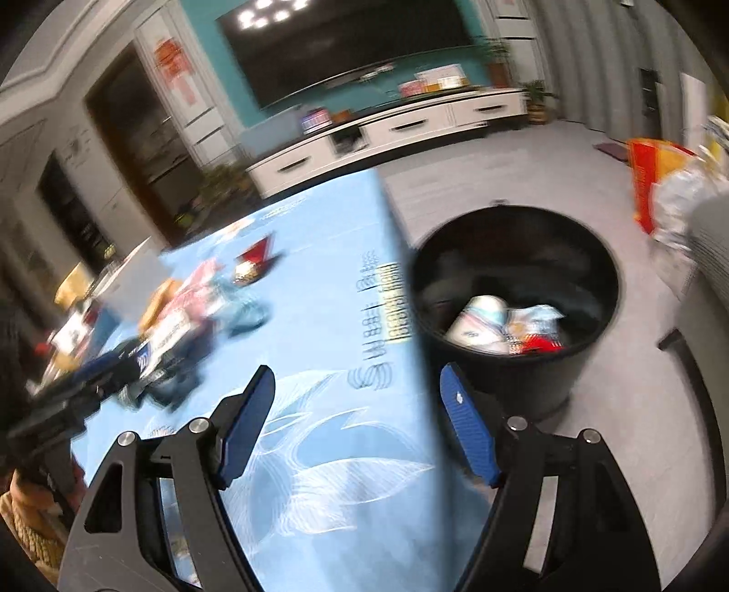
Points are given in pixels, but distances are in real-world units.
<question>How far would I have to move to get from the spot at <522, 243> to the spot at <387, 316> in a straight line? Roughly is fine.</question>
<answer>around 20 cm</answer>
<question>What's the distance to the spot at <144, 367> from the camera position? Roughly is fine.</question>
<answer>around 29 cm</answer>
<question>Find the real distance, not the image one, between the spot at <574, 273> and the spot at <137, 322>. Roughly is fine.</question>
<answer>around 81 cm</answer>
<question>Which has the larger distance to the camera, the spot at <522, 243> or the spot at <387, 316>?</question>
<answer>the spot at <522, 243></answer>
<question>How far is the spot at <144, 367> away from the spot at <410, 401>? Roughly is fine.</question>
<answer>around 35 cm</answer>
<question>Please tell me whether the spot at <290, 268> or the spot at <410, 401> is farther from the camera.</question>
<answer>the spot at <290, 268></answer>
<question>Please report the distance between the lens and the spot at <574, 273>. Roughly is fine.</question>
<answer>around 26 cm</answer>
